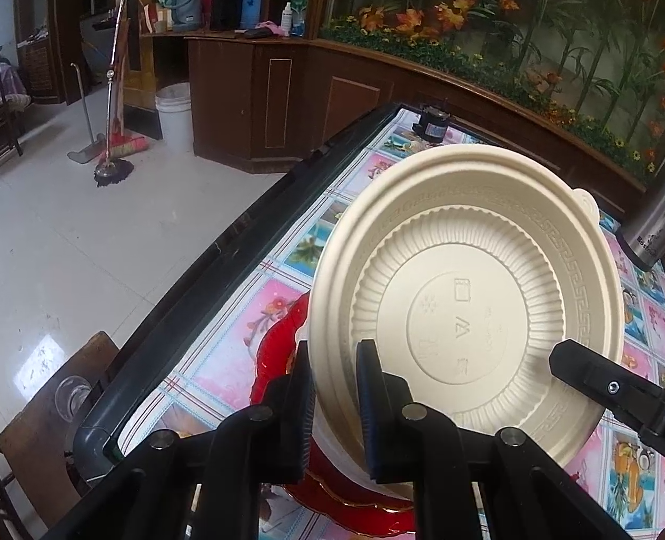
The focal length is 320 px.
- From where the camera sits, does point (230, 303) lie nearer than point (395, 118)?
- yes
- Determine the distance from point (163, 148) to point (475, 312). A rough figure will do. Reply in plain English.
- Estimated: 2080 millimetres.
- Estimate the real-world distance between point (385, 123) and point (433, 312). A rough figure will do. Reply in plain English.
- About 538 millimetres apart.
- How far does the camera sit from point (132, 76)? A rough figure will do. Reply in plain English.
- It's about 1537 millimetres away.
- please estimate depth for point (433, 312)
A rough figure will do. Reply in plain English.
- Roughly 144 millimetres.
- Is point (385, 123) less than 400 millimetres from the camera?
- no
- distance from camera to point (475, 312)? A rough figure will do. Reply in plain English.
- Looks like 146 millimetres.
